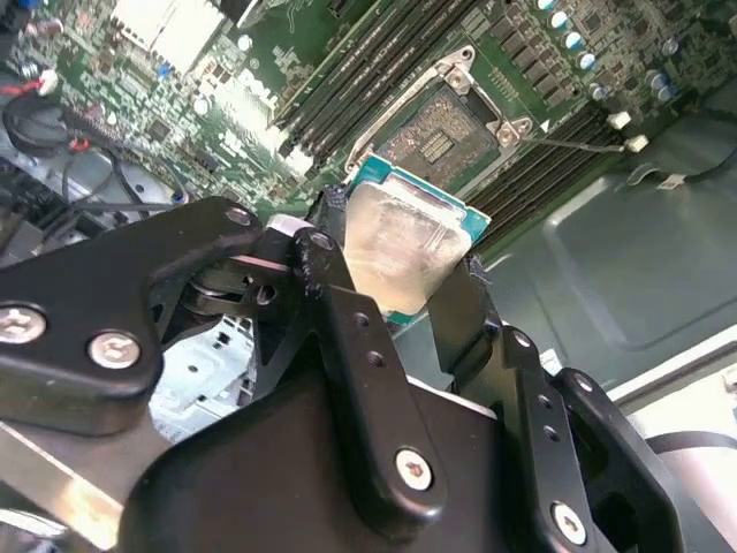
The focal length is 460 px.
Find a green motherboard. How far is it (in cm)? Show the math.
Location: (249, 106)
Edges: (86, 120), (670, 120)
Apparent span = 670 - 86 = 584 px
Actual span ~ 35.6 cm
Depth = focal length * actual span / apparent span = 460 * 35.6 / 584 = 28.0 cm
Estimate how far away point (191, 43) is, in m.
0.25
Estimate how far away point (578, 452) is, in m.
0.10
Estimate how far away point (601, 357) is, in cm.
21.7
